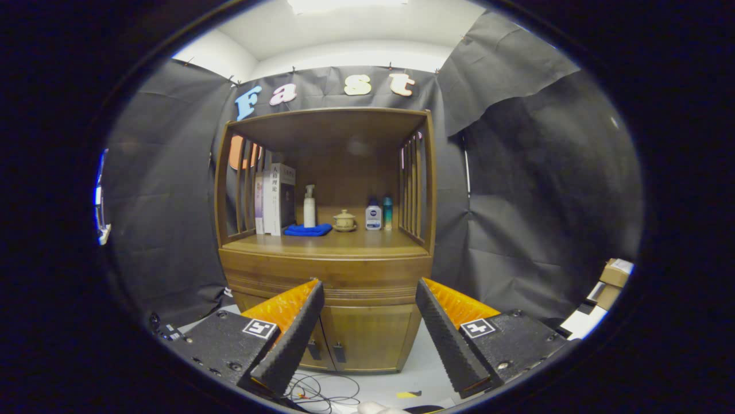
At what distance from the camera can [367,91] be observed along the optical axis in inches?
41.11

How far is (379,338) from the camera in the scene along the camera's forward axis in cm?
40.2

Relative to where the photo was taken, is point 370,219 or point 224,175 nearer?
point 224,175

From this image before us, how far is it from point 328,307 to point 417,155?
515 mm

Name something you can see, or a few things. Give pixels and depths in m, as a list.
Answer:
- white pump bottle (309, 207): 0.679 m
- countertop stand books (275, 198): 0.553 m
- wooden cabinet (327, 270): 0.380 m
- folded blue cloth (309, 232): 0.588 m
- small lidded cup (344, 220): 0.660 m

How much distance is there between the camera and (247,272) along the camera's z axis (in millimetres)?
366

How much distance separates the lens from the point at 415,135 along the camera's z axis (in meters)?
0.496

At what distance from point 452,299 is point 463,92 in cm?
112.0

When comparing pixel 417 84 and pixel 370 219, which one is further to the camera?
pixel 417 84

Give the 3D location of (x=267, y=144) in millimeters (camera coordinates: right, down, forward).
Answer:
(-395, -282, 573)

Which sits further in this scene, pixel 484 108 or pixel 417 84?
pixel 417 84

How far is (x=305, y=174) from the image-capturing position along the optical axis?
717 mm

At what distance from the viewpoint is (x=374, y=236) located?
2.012 feet

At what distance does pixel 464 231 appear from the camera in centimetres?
98.0

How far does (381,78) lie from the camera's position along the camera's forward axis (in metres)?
1.038

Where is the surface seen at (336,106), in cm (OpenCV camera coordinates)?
(-24.3, -80.0, 104.7)

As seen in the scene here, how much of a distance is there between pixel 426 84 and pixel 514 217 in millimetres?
1223

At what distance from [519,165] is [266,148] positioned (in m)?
1.088
